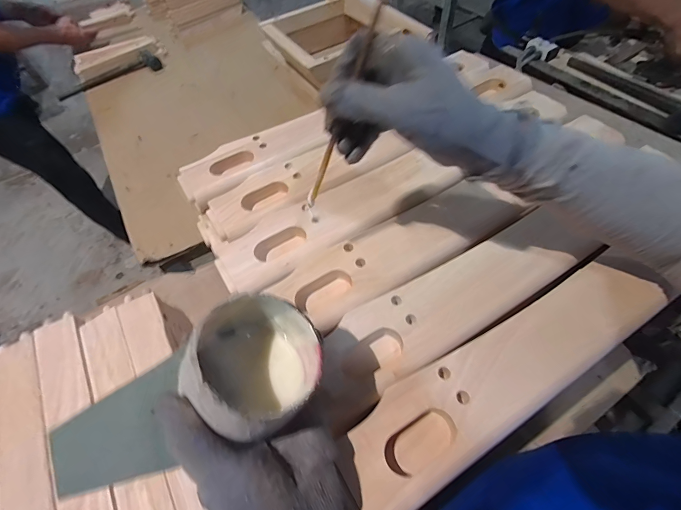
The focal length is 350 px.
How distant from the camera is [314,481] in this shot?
0.690ft

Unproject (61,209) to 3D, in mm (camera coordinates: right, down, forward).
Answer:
(-1527, -249, 1889)

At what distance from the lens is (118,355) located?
0.377 metres

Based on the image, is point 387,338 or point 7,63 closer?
point 387,338

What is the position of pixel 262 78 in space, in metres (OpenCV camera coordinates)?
(-0.245, -0.557, 1.092)

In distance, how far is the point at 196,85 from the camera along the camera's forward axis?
107.0 centimetres

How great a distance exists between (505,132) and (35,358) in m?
0.508

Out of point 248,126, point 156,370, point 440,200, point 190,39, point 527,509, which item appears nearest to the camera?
point 156,370

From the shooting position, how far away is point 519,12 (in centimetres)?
99.8

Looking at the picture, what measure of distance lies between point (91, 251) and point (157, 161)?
1.076 m

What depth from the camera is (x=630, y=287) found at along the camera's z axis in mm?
323

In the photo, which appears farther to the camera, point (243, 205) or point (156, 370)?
point (243, 205)

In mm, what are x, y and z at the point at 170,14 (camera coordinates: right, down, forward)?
(-602, -852, 1223)

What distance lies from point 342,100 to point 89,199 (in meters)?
1.485

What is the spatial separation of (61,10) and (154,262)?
1.252 m

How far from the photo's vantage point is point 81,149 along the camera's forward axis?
7.091 feet

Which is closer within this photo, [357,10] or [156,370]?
[156,370]

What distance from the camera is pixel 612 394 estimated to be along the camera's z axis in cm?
54.2

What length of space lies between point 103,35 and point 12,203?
114.8 centimetres

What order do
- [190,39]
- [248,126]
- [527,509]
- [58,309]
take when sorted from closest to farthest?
[527,509]
[248,126]
[190,39]
[58,309]

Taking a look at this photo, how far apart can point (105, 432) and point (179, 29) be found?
1483 mm

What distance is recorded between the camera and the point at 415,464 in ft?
0.874

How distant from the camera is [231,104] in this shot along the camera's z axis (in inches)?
41.19
